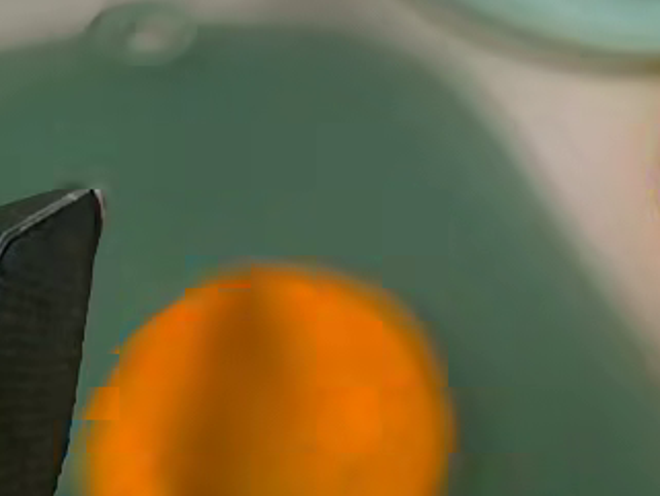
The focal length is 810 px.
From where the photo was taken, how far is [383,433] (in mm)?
153

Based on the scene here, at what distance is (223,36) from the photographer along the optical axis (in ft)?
0.929

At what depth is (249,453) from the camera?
0.142 meters

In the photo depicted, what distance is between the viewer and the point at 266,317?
158mm

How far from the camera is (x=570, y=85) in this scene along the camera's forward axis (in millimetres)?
297

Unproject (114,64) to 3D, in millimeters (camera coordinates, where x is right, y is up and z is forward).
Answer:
(-73, 61, 266)

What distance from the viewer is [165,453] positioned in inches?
5.54

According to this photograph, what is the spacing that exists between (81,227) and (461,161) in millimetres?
189

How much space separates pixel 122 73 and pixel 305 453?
16.5 cm

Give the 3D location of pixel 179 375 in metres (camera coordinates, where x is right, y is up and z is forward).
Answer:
(-0.027, -0.023, 0.148)

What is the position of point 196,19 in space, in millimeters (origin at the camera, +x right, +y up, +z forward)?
(-49, 83, 287)

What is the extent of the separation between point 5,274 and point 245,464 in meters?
0.078

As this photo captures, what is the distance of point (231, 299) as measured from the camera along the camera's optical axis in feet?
0.523

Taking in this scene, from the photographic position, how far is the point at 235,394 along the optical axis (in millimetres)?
148

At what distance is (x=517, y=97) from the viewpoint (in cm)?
28.8
